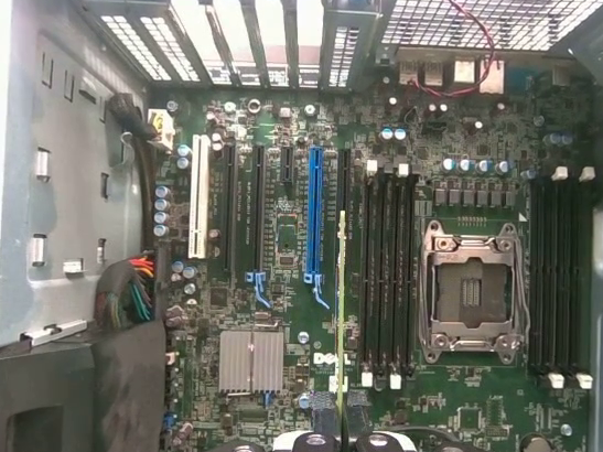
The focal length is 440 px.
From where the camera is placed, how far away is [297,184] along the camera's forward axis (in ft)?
1.046

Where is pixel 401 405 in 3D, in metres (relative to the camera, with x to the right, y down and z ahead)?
(0.073, 0.130, 0.306)

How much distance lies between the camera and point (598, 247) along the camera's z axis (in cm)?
31.1

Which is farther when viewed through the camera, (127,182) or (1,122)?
(127,182)

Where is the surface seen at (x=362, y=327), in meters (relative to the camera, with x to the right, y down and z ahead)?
(0.044, 0.073, 0.308)

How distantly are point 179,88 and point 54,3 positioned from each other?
0.120m

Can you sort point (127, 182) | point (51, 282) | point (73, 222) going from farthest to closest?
point (127, 182) → point (73, 222) → point (51, 282)

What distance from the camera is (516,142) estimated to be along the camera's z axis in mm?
320

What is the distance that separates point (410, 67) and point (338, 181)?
0.094m

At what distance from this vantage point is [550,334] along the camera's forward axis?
1.003 ft

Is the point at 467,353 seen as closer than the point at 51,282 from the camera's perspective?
No

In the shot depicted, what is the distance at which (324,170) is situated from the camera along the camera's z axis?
31.9 centimetres

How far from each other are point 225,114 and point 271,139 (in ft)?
0.127

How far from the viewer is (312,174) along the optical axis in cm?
31.2

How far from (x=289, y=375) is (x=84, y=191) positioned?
181 mm

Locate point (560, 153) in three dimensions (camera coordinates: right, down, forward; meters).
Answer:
(0.194, -0.054, 0.318)

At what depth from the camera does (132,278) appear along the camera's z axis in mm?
266

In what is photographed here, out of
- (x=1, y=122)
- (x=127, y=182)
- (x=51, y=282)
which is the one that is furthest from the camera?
(x=127, y=182)

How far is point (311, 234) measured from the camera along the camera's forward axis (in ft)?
1.017

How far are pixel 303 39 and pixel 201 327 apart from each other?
0.203 meters

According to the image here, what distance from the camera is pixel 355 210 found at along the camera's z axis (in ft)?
1.040

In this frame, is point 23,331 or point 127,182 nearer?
point 23,331

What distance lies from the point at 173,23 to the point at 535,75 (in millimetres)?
251
